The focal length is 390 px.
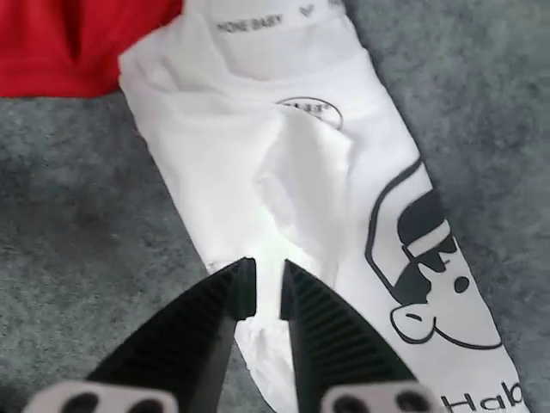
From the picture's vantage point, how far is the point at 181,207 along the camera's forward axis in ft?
0.695

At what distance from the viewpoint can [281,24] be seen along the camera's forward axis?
0.185 meters

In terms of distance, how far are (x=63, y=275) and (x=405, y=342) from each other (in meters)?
0.208

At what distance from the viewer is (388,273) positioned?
22.7cm

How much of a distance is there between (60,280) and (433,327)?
0.736ft

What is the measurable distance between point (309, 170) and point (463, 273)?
0.367ft

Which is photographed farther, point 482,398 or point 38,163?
point 482,398

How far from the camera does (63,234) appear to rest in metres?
0.217

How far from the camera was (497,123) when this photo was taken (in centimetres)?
21.0

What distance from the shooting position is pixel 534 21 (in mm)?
195

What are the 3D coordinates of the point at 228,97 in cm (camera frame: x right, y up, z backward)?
(-2.2, 5.3, -19.6)

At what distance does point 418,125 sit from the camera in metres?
0.208

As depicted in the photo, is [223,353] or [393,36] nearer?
[223,353]

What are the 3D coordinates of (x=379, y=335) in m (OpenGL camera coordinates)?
(0.026, -0.032, -0.095)

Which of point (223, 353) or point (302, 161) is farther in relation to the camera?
point (302, 161)

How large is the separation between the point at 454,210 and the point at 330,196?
0.076 metres

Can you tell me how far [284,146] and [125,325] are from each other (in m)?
0.146

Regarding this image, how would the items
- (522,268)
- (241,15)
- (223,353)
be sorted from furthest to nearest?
1. (522,268)
2. (241,15)
3. (223,353)

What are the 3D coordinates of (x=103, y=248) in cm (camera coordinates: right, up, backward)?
(-9.5, -2.6, -22.1)

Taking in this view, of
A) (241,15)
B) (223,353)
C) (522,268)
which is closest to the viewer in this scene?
(223,353)

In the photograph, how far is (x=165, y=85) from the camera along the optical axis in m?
0.193

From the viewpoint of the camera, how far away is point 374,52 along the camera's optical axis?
197mm

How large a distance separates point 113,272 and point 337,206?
0.134m
